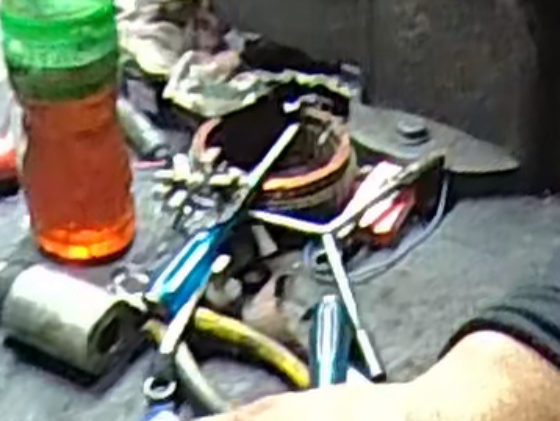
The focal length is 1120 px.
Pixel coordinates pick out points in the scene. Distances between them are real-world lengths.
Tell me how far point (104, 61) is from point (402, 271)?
28.0 centimetres

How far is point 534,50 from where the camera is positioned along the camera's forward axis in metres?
0.862

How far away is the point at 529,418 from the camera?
1.085 ft

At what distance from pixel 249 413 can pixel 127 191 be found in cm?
59.8

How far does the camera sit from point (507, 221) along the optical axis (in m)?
0.897

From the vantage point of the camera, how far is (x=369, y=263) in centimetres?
86.7

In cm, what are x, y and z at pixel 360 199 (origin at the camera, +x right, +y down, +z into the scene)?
(6.5, -0.9, 89.3)

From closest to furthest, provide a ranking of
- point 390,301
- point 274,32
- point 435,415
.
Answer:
point 435,415, point 390,301, point 274,32

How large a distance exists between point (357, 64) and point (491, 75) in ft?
0.493

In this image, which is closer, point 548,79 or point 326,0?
point 548,79

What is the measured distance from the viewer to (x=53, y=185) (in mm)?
873

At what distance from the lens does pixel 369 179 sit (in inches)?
35.75

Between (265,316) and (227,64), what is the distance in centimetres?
37.1

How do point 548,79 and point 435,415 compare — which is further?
point 548,79

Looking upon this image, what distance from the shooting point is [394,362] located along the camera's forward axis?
0.777m

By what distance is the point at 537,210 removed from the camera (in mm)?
898

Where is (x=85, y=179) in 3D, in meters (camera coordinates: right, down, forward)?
(-0.150, -0.024, 0.878)

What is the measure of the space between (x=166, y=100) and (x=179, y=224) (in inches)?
7.18

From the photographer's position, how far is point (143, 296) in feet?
2.511

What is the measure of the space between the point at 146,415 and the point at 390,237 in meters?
0.253

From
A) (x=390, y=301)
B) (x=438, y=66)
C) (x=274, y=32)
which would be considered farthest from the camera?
(x=274, y=32)

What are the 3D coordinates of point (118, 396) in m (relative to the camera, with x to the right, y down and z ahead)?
(-0.105, 0.122, 0.744)
